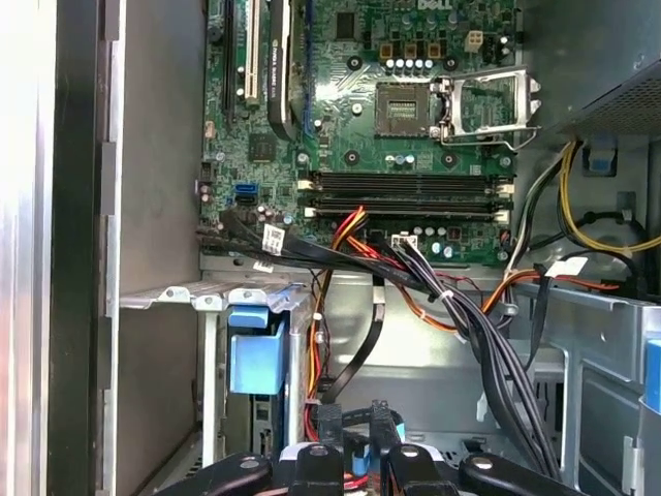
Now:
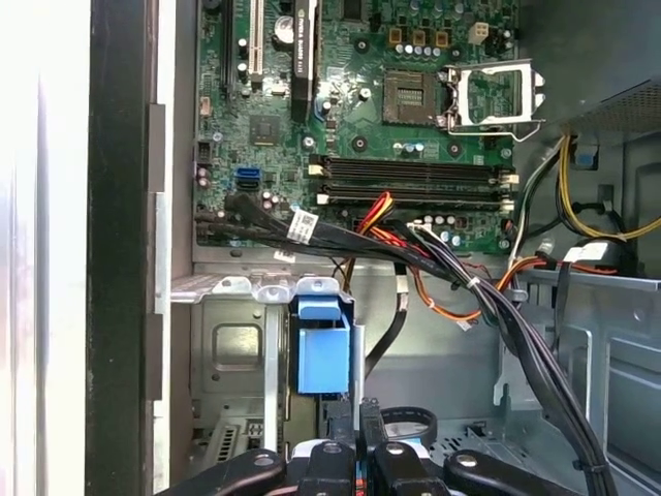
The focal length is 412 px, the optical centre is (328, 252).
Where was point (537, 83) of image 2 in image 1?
[532, 88]
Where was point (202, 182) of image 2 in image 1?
[204, 198]
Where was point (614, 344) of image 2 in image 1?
[584, 366]
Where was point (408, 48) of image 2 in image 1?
[399, 62]
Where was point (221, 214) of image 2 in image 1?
[220, 227]
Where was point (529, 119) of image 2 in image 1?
[524, 126]
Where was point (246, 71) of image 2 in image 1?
[243, 96]
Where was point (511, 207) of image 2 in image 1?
[504, 218]
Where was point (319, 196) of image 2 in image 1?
[307, 210]
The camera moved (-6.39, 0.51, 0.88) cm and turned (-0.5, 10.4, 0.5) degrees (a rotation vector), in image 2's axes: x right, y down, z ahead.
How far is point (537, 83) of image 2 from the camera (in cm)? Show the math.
Match in image 1: (532, 88)
Lens distortion: small
With the camera's turn undone = (532, 88) rotated by (0.5, -10.4, -0.5) degrees = (445, 94)
Parallax in x = 445 - 537 = -92 px
Pixels from centre = 445 - 328 = 117 px
Depth = (focal length * move right - pixels from centre * move ahead) / parallax = (412 * (-6.39) - 117 * 0.88) / (-92) = (-2632.68 - 102.96) / (-92) = -2735.64 / (-92) = 29.7 cm
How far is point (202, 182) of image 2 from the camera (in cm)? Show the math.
Match in image 1: (204, 198)
Lens distortion: small
With the camera's turn undone = (204, 198) rotated by (0.5, -10.4, -0.5) degrees = (116, 192)
Parallax in x = 116 - 202 = -86 px
Pixels from centre = 116 - 328 = -212 px
Depth = (focal length * move right - pixels from centre * move ahead) / parallax = (412 * (-6.39) - (-212) * 0.88) / (-86) = (-2632.68 - (-186.56)) / (-86) = -2446.12 / (-86) = 28.4 cm
